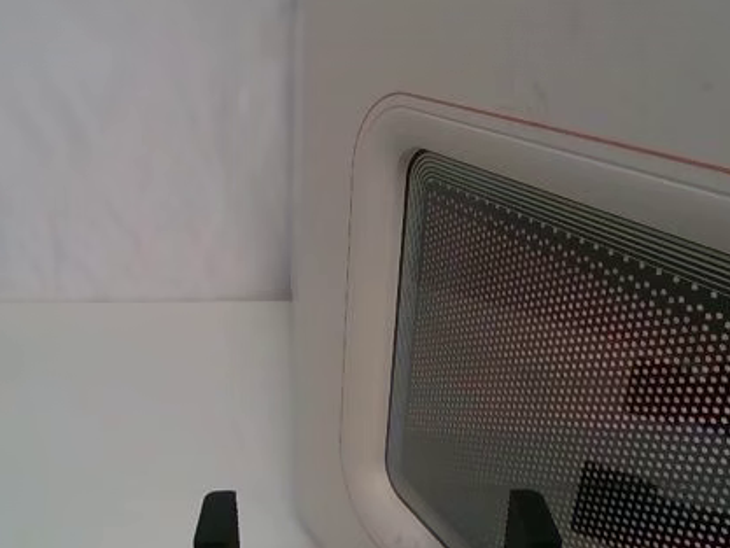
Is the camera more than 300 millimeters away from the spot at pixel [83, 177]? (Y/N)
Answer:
Y
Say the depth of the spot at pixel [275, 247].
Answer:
560 millimeters
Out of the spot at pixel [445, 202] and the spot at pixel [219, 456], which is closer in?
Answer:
the spot at pixel [445, 202]
